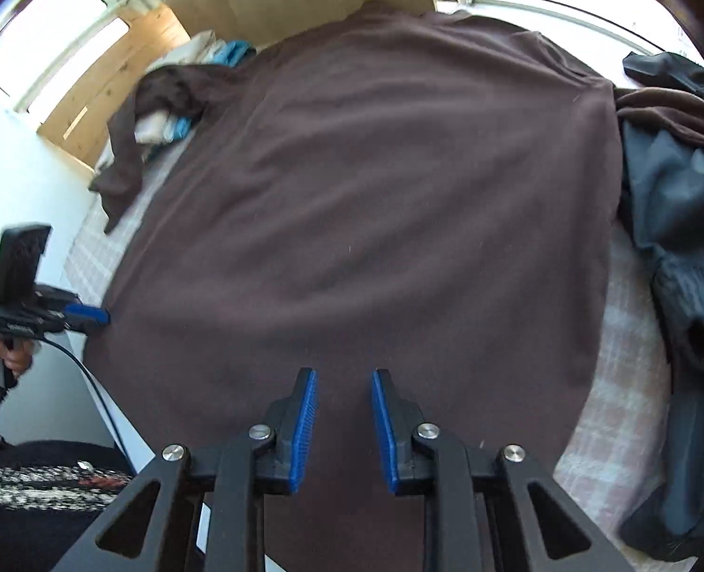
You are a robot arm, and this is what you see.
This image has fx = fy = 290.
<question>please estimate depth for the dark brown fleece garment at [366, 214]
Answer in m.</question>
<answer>0.179 metres</answer>
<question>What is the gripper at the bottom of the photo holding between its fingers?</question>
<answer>Nothing, its fingers are open.</answer>
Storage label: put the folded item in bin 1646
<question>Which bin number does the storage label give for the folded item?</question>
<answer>The label gives bin 1646.</answer>
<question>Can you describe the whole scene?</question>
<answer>A large dark brown piece of fabric is spread out over a pale plaid surface, with other cloth items to its left and right. An open black gripper with blue pads points at it from the bottom, and a hand at the left holds another black device with a blue tip near the fabric's edge.</answer>
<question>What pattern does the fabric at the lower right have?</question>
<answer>It has a pale plaid pattern of crossing stripes.</answer>
